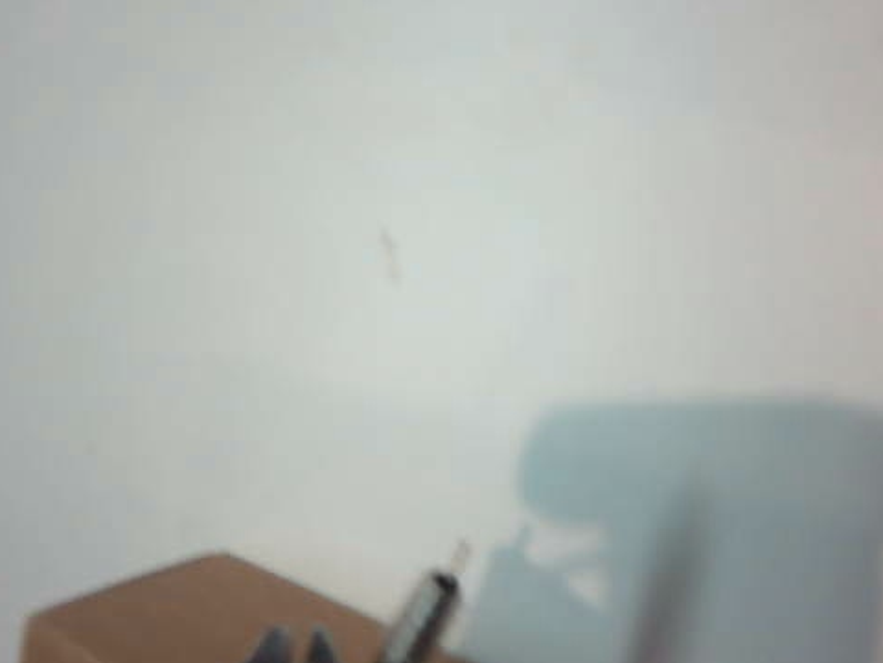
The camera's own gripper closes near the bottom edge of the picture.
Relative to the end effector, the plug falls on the right.
